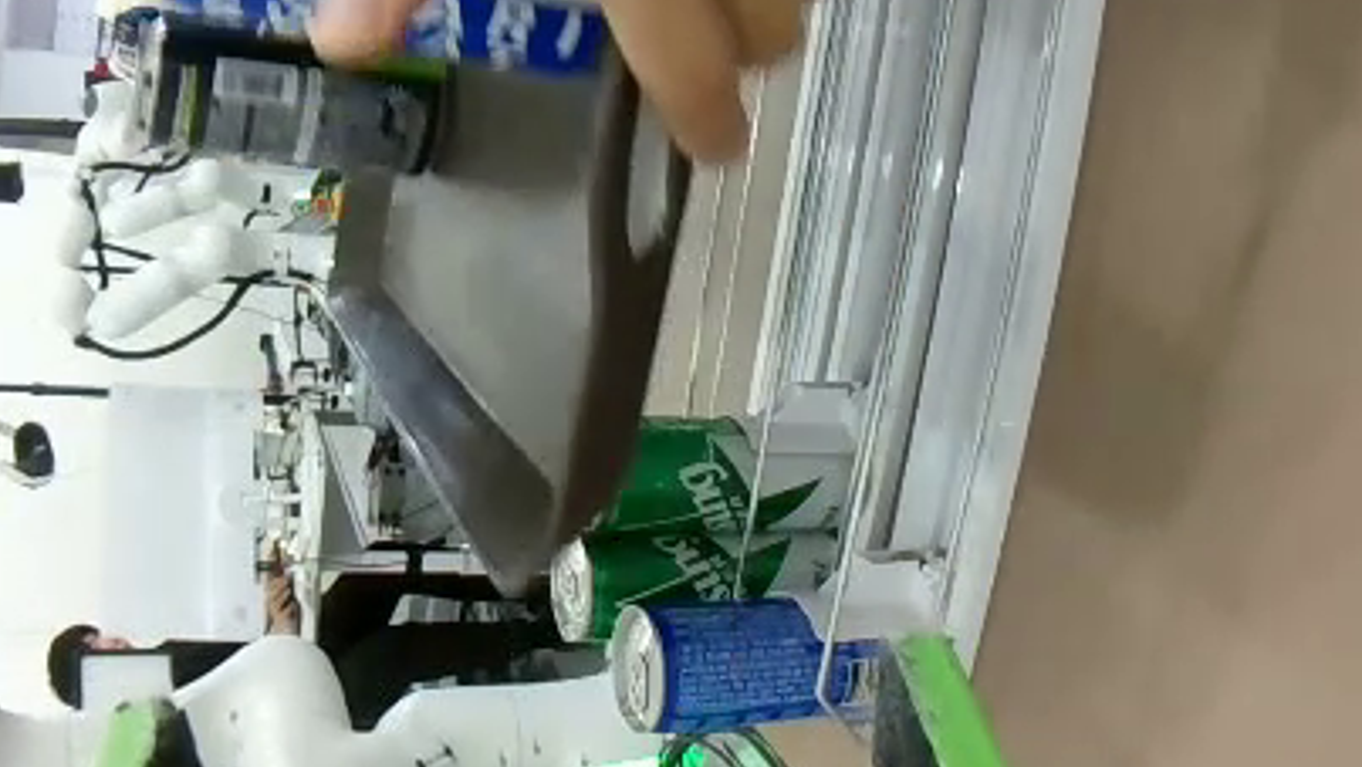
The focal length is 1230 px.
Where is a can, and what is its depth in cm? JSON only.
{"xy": [701, 667], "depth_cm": 45.9}
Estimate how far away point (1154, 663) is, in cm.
40.5
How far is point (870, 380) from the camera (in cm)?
57.8
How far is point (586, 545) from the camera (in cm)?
53.8
